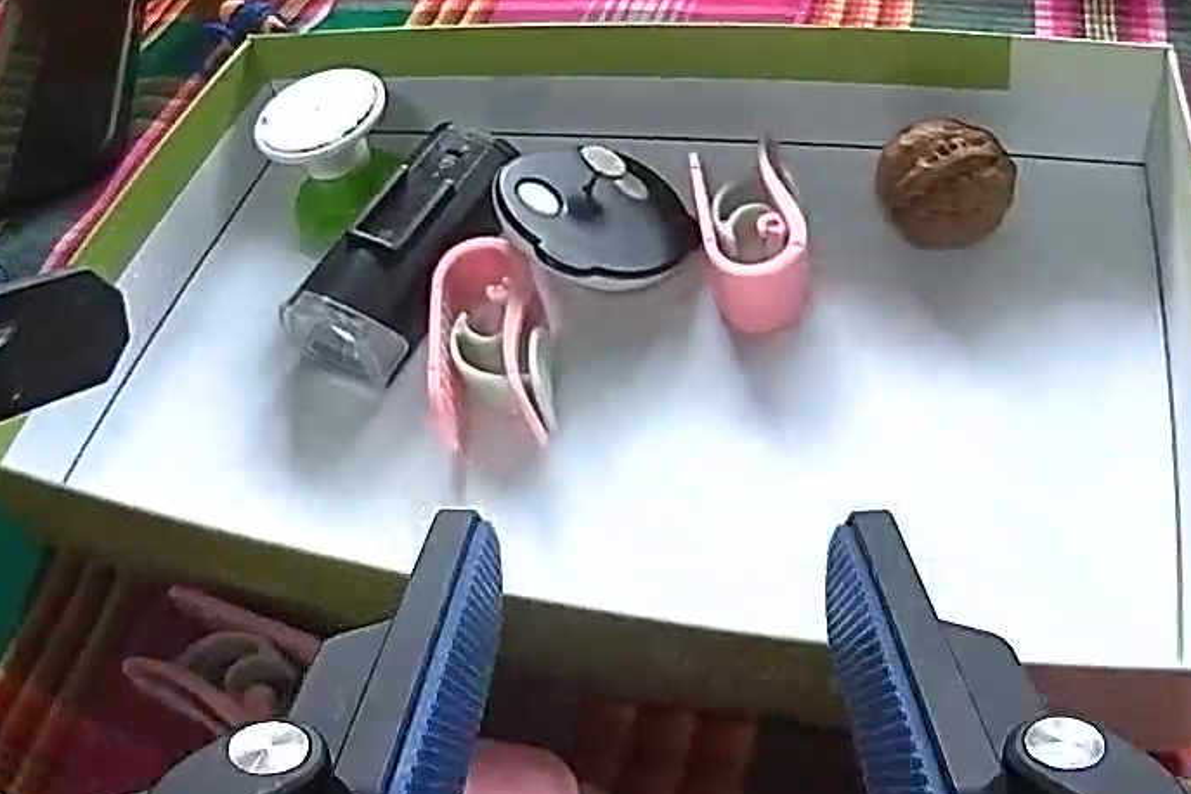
> Vertically in the frame, which direction is the walnut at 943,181 from the tray at 1030,392: down or up?
Up.
> To bring the pink clip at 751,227 to the tray at 1030,392, should the robot move it toward the left or the right side of the image?
Right.
> Hey, quick question: would the walnut be narrow enough for the gripper if the fingers open to 2 cm? (Y/N)
N.
